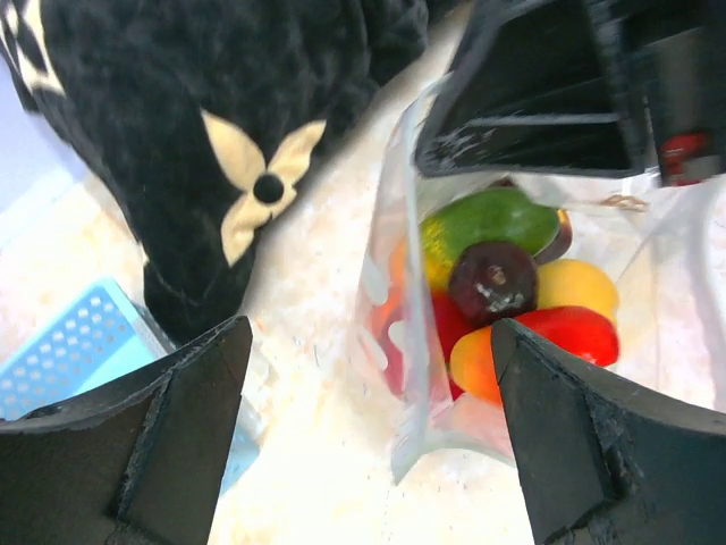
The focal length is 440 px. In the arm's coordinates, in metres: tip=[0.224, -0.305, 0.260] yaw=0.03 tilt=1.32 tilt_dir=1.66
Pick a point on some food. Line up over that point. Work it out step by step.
Food: pixel (499, 278)
Going straight down, the gripper lands at: (444, 420)
Gap right in the image ≈ 0.048 m
Gap up in the image ≈ 0.050 m
Image right, in the arm's axes = (cos(yaw), sin(yaw)) = (cos(0.03), sin(0.03)) = (1.000, 0.030)
Image up, in the arm's axes = (-sin(yaw), cos(yaw)) = (-0.030, 1.000)
Move = gap right × image right + gap up × image up = 0.048 × (1.000, 0.030) + 0.050 × (-0.030, 1.000) = (0.046, 0.051) m
Target = tip + move = (0.224, -0.305) + (0.046, 0.051) = (0.270, -0.254) m
Length of the move = √(0.046² + 0.051²) = 0.069 m
Lined up to begin with (within 0.02 m)? 0.069 ≥ 0.02, so no
